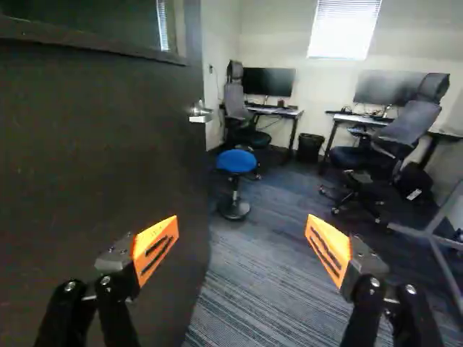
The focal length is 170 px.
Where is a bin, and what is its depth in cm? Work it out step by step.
Location: (310, 147)
Edges: (298, 147), (319, 150)
Apparent size = sqrt((319 - 298)**2 + (150 - 147)**2) = 21 px
True size ~ 30.9 cm
Distance from the camera = focal length * true size / apparent size = 170 * 30.9 / 21 = 250.1 cm
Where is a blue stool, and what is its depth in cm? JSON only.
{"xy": [236, 162], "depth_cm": 133.1}
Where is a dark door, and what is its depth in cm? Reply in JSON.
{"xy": [95, 159], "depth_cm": 28.4}
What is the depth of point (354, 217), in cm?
166.4
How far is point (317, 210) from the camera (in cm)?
172.6
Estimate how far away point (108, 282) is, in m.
0.102
